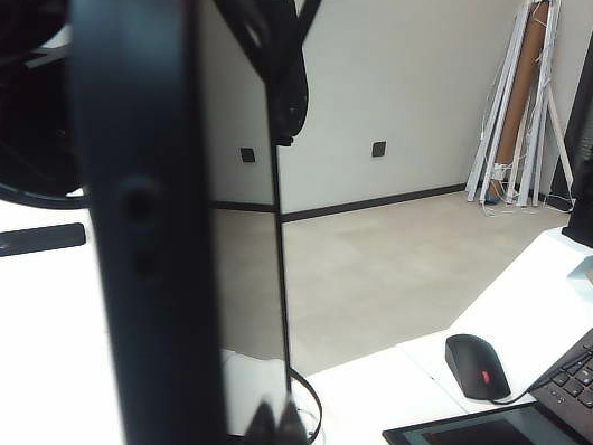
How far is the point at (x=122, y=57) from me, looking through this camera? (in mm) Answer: 68
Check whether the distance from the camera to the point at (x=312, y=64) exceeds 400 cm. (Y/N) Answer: N
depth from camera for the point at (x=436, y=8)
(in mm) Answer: 3034
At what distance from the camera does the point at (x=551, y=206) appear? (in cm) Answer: 360.5
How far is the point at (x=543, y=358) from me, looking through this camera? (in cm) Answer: 66.0
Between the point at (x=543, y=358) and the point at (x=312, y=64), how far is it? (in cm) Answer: 237.6
